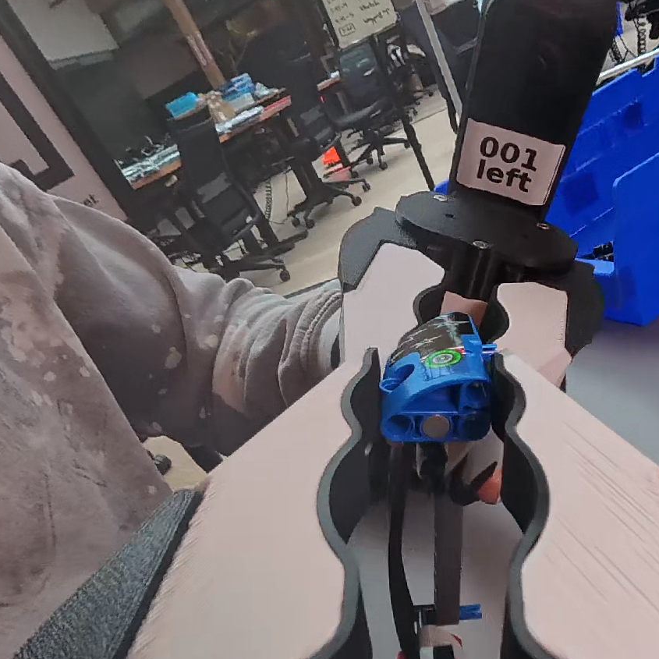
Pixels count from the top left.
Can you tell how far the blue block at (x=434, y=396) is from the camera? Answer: ~13.2 centimetres
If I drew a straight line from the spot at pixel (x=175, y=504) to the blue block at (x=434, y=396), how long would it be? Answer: ~6.0 centimetres
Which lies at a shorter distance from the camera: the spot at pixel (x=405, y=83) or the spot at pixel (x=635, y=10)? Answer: The spot at pixel (x=635, y=10)
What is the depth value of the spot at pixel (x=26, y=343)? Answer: ~34.3 centimetres
